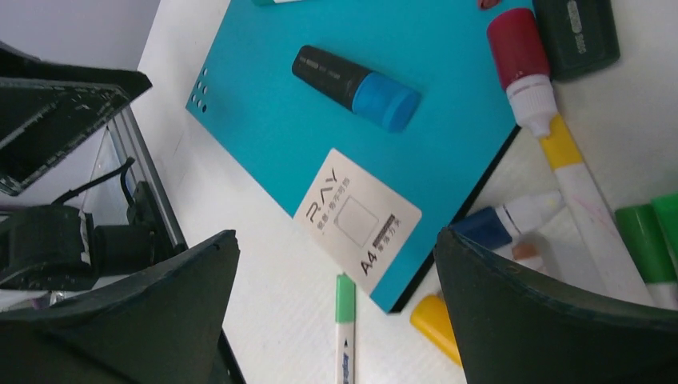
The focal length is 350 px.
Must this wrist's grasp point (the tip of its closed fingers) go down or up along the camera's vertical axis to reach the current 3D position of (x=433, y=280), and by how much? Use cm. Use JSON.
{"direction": "down", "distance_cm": 3.0}

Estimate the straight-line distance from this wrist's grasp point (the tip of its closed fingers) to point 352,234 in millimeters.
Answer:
63

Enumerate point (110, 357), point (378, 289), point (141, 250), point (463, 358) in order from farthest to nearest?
point (141, 250) → point (378, 289) → point (463, 358) → point (110, 357)

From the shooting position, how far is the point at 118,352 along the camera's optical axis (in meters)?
0.068

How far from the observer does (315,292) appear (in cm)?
25.5

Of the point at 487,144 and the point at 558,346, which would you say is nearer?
the point at 558,346

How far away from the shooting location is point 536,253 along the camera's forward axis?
0.161 meters

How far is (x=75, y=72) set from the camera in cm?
27.0

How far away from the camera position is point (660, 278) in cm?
12.7

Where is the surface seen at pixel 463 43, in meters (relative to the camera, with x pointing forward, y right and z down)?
(0.181, 0.065, -0.080)

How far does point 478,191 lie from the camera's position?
0.594 feet

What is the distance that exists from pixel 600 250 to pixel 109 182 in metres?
0.633

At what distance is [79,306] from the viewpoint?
6.8cm

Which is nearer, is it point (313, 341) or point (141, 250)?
point (313, 341)

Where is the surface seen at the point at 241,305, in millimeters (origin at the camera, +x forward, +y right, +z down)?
(314, -89, 100)

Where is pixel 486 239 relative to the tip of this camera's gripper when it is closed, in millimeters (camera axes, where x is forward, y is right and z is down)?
(13, 71, 3)

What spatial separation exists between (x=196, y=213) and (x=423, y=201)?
278 millimetres

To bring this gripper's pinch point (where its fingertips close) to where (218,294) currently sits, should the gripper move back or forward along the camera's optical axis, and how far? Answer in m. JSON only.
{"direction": "back", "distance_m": 0.028}

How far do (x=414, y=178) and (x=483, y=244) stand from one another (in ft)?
0.166

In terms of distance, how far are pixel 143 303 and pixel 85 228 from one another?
38.3 cm

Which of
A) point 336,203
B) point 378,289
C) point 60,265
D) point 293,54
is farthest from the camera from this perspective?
point 60,265

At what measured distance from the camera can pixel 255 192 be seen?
0.309 m

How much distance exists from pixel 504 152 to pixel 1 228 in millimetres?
442

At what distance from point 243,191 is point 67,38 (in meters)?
0.402

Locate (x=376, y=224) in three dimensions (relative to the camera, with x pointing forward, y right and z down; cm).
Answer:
(20.2, 2.2, 1.7)

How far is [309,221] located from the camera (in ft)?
0.770

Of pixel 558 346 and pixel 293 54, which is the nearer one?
pixel 558 346
